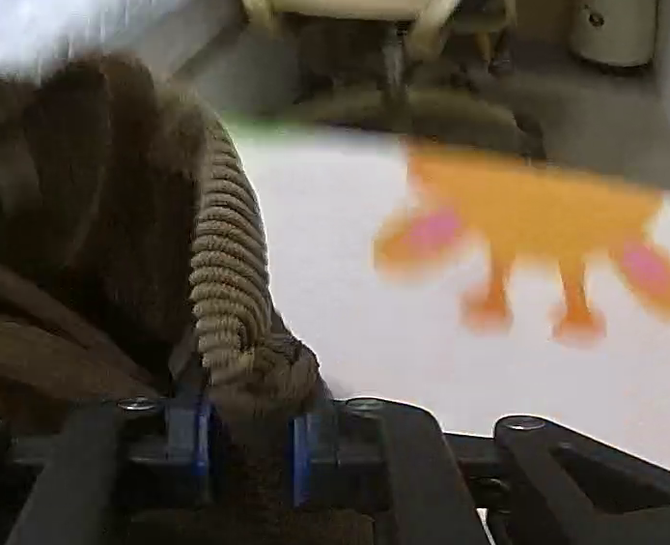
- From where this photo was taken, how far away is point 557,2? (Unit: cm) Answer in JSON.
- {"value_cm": 191.6}
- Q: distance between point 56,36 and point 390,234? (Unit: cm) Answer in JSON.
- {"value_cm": 67.0}
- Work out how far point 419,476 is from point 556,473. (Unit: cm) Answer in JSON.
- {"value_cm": 1.6}
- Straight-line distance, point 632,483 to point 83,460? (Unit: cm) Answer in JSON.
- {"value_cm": 6.3}
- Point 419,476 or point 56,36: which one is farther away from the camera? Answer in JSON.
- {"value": "point 56,36"}
